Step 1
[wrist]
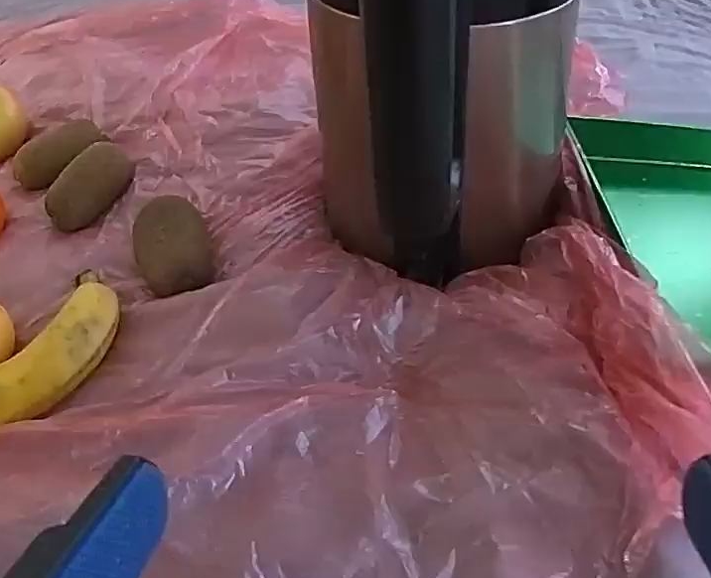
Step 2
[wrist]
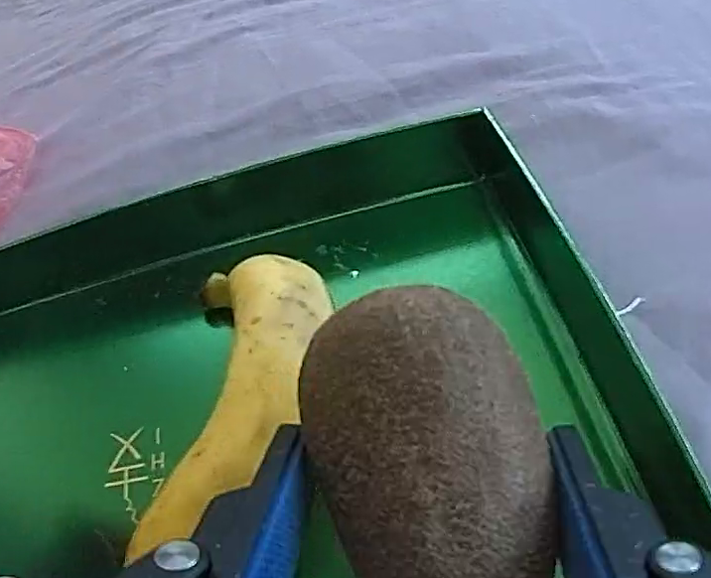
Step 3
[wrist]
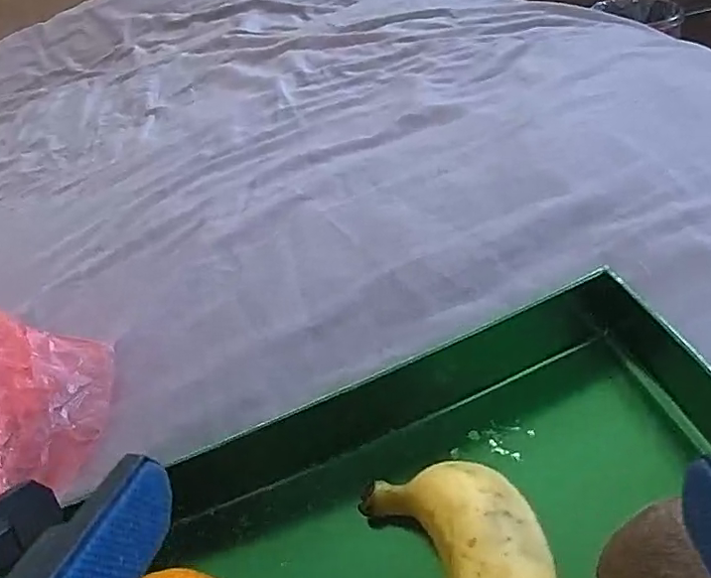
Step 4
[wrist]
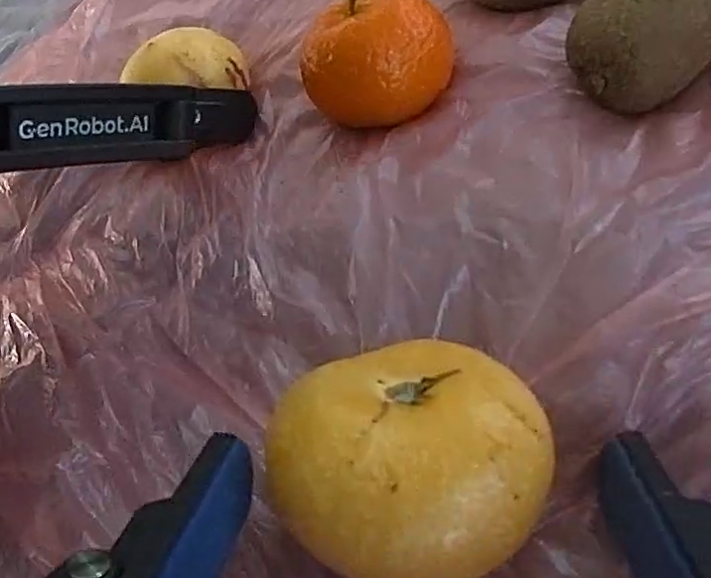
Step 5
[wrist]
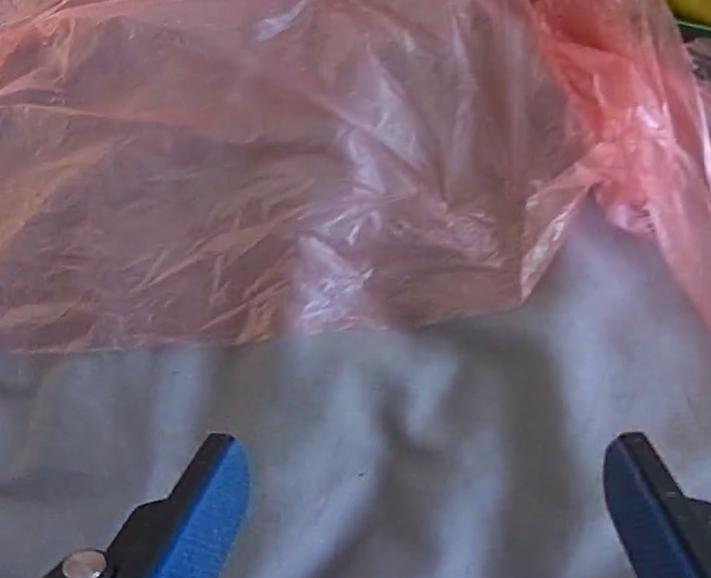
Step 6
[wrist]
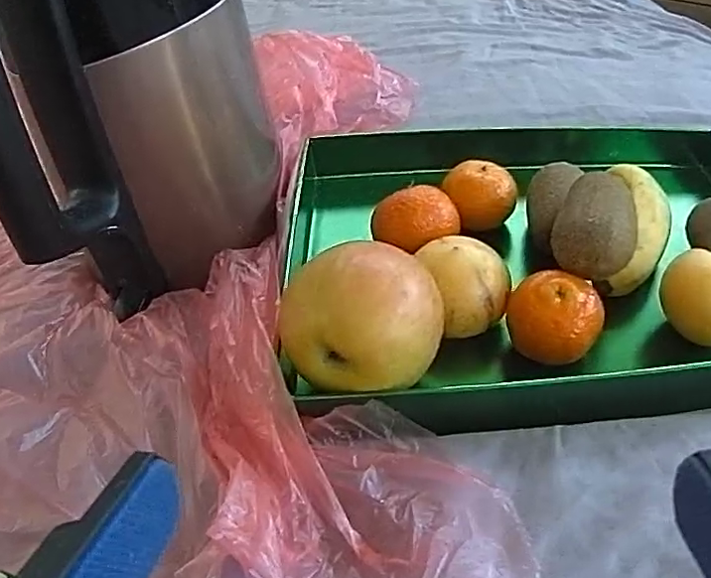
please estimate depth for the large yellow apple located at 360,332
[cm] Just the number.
23.9

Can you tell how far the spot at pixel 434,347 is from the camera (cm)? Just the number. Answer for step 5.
16.4

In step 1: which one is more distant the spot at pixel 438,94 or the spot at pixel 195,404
spot at pixel 195,404

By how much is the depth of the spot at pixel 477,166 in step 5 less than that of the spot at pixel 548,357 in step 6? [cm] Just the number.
9.9

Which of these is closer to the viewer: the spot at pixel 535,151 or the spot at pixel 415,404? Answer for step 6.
spot at pixel 415,404

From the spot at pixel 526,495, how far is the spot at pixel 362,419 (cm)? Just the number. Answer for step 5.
4.8

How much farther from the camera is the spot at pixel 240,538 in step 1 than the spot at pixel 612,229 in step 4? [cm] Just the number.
7.5

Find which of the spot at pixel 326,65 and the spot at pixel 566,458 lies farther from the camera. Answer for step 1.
spot at pixel 326,65

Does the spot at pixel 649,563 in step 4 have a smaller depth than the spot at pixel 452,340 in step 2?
Yes.

